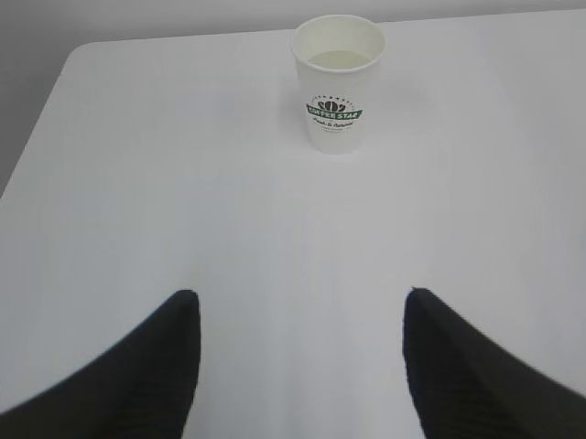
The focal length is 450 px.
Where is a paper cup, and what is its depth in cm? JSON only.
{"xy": [339, 49], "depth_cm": 44.5}
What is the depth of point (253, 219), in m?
0.427
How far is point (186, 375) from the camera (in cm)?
10.5
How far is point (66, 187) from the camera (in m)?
0.467
